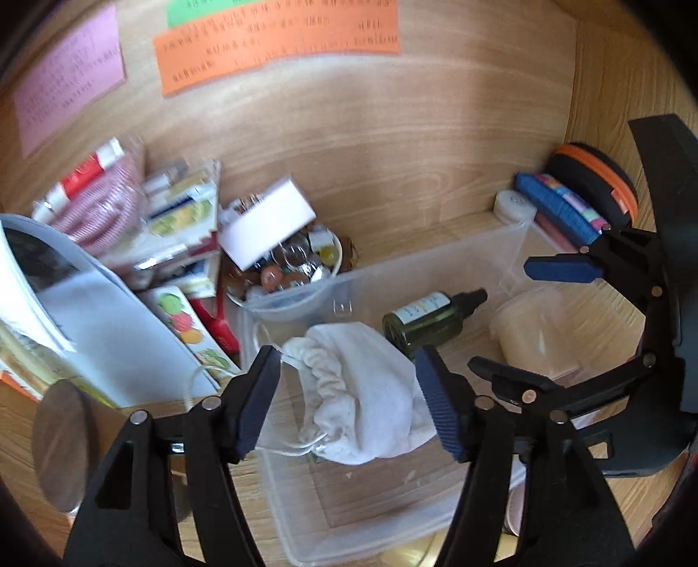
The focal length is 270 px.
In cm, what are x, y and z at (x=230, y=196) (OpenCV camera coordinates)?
(-11.2, -8.1, 22.8)

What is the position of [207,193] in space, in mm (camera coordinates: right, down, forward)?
(-94, -59, 154)

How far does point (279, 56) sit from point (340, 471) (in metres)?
0.319

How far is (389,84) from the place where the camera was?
198mm

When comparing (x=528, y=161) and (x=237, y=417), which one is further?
(x=528, y=161)

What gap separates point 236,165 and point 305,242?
0.318 feet

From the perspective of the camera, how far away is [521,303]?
6.49 inches

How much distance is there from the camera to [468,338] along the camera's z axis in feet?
0.715

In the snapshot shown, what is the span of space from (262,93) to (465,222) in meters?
0.290

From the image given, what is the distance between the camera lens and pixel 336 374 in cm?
14.8

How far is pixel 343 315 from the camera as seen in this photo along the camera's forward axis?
211 mm

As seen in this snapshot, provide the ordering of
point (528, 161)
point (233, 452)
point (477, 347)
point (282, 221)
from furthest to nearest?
point (528, 161), point (477, 347), point (282, 221), point (233, 452)

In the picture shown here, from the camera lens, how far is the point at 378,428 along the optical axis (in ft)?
0.436

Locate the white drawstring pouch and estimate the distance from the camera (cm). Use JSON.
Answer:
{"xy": [362, 393], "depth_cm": 14.0}

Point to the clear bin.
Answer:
(436, 271)

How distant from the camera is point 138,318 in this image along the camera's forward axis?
0.129 meters

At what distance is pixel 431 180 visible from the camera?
0.289 meters

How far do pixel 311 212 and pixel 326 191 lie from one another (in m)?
0.082

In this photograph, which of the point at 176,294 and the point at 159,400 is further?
the point at 159,400
